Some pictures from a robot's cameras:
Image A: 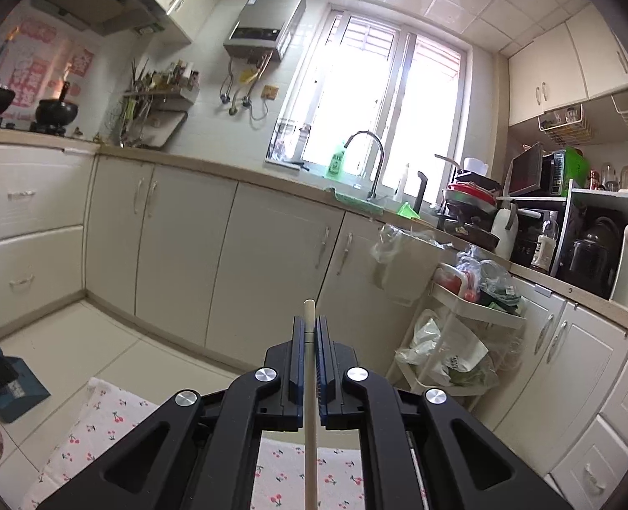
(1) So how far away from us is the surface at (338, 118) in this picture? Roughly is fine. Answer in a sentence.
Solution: The surface at (338, 118) has a depth from the camera of 1.4 m.
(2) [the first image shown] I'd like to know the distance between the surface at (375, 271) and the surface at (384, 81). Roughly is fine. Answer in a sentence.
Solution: A straight line from the surface at (375, 271) to the surface at (384, 81) would be 1.3 m long.
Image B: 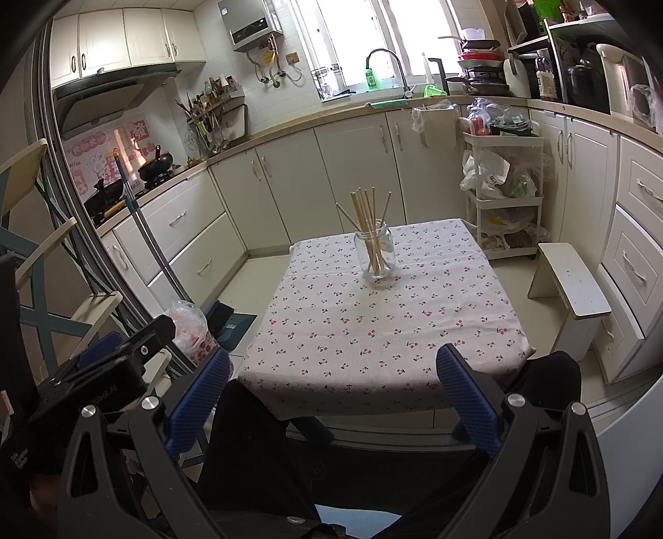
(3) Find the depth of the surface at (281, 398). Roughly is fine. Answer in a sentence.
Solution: The distance between the camera and the surface at (281, 398) comes out to 0.4 m.
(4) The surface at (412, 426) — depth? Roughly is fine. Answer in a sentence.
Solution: The picture puts the surface at (412, 426) at a depth of 0.6 m.
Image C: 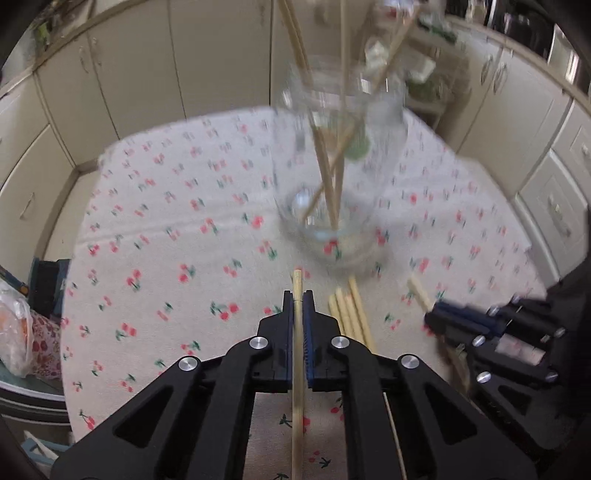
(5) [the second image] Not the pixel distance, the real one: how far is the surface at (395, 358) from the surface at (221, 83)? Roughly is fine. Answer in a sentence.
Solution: Going straight from the surface at (395, 358) to the surface at (221, 83) covers 2.1 m.
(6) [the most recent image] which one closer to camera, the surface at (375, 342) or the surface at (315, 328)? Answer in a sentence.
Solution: Between the surface at (315, 328) and the surface at (375, 342), the nearer to the camera turns out to be the surface at (315, 328).
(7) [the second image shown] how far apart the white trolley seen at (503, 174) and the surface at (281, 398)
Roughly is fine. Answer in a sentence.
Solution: The Euclidean distance from the white trolley seen at (503, 174) to the surface at (281, 398) measures 1.1 m.
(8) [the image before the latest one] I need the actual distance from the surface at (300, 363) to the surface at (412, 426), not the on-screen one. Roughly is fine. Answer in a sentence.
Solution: Taking depth into account, the surface at (300, 363) and the surface at (412, 426) are 0.5 m apart.
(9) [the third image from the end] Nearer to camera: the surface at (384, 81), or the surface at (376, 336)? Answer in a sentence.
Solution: Weighing the surface at (384, 81) against the surface at (376, 336) for camera distance, the nearer is the surface at (376, 336).
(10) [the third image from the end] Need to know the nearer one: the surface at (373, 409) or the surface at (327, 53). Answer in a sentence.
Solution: Out of the surface at (373, 409) and the surface at (327, 53), closest to the camera is the surface at (373, 409).
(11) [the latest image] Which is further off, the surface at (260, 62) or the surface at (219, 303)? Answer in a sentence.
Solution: Comparing the surface at (260, 62) with the surface at (219, 303), the object at greater depth is the surface at (260, 62).
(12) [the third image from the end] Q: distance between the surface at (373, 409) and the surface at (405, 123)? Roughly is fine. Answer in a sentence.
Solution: The distance of the surface at (373, 409) from the surface at (405, 123) is about 1.7 m.
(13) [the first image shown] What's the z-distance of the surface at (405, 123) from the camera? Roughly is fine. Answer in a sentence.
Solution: The estimated depth of the surface at (405, 123) from the camera is 1.4 m.
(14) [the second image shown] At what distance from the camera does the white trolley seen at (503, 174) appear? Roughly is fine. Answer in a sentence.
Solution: The white trolley seen at (503, 174) sits 0.8 m from the camera.
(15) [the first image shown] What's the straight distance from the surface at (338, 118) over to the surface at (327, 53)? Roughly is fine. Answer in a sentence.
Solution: The distance from the surface at (338, 118) to the surface at (327, 53) is 0.5 m.
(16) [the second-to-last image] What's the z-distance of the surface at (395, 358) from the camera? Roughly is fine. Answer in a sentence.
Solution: The range from the camera to the surface at (395, 358) is 0.4 m.
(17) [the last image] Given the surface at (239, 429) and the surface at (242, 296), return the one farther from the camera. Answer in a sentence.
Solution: Of the two, the surface at (239, 429) and the surface at (242, 296), the farther is the surface at (242, 296).
